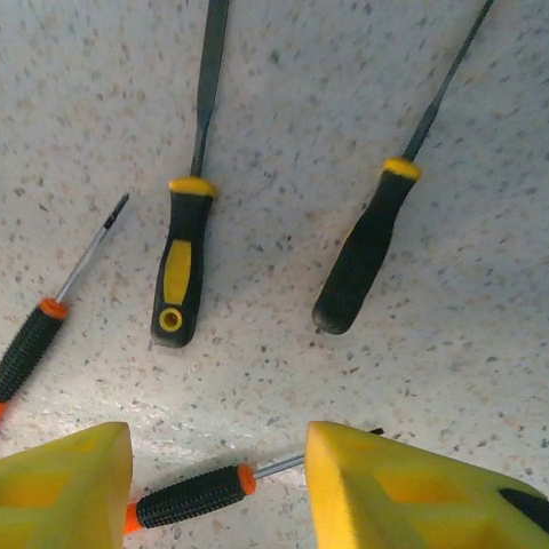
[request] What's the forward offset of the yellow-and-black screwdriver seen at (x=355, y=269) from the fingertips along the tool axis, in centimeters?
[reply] 6.2 centimeters
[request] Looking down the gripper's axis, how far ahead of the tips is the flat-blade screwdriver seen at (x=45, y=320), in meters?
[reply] 0.076 meters
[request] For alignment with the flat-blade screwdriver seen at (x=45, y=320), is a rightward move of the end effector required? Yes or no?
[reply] no
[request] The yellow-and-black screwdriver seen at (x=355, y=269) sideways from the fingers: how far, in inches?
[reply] 1.8 inches to the right
